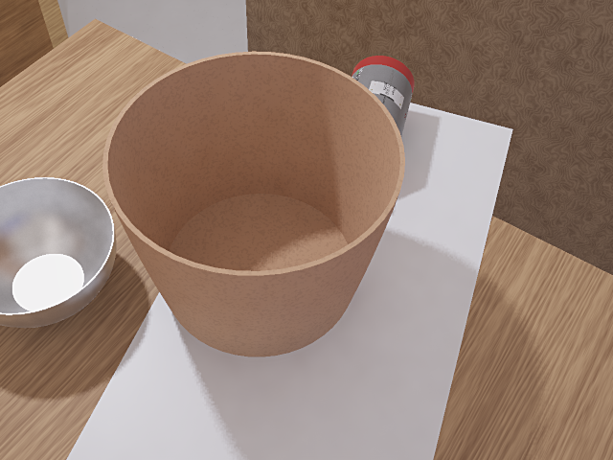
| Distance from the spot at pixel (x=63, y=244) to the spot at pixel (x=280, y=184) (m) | 0.215 |
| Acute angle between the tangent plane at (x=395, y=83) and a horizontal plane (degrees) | 28 |
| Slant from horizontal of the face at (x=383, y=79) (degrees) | 6 |
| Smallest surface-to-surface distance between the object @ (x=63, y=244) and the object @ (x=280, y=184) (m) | 0.022 |
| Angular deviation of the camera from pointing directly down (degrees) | 37 |
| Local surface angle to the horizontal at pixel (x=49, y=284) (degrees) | 0 |
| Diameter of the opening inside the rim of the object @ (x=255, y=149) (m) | 0.220 |
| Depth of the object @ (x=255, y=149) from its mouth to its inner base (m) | 0.159 |
